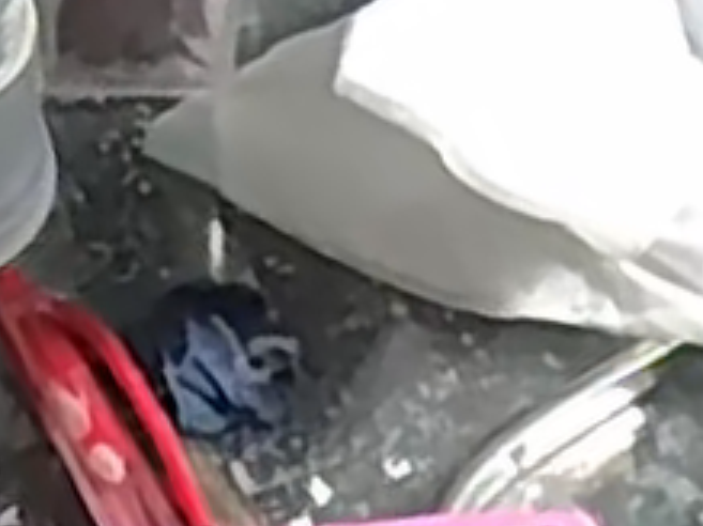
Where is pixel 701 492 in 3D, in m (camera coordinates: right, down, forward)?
(0.051, 0.033, 0.292)

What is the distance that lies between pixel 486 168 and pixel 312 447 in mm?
54

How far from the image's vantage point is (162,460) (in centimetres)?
27.4

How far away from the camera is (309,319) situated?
0.304 m

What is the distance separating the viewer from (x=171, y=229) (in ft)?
1.021

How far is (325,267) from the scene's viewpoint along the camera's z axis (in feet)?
1.012

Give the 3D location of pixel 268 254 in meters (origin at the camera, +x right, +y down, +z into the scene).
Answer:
(-0.013, -0.001, 0.308)

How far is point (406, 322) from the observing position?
0.305 m

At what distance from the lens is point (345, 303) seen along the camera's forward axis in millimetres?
307

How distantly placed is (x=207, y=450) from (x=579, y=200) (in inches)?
2.53

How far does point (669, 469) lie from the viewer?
294mm

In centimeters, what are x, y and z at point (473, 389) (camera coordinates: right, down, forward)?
(1.8, 1.9, 29.9)

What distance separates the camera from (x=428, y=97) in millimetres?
257

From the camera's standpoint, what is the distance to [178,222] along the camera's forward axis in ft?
1.023

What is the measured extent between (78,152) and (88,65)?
0.016 meters

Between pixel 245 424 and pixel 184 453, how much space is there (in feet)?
0.043
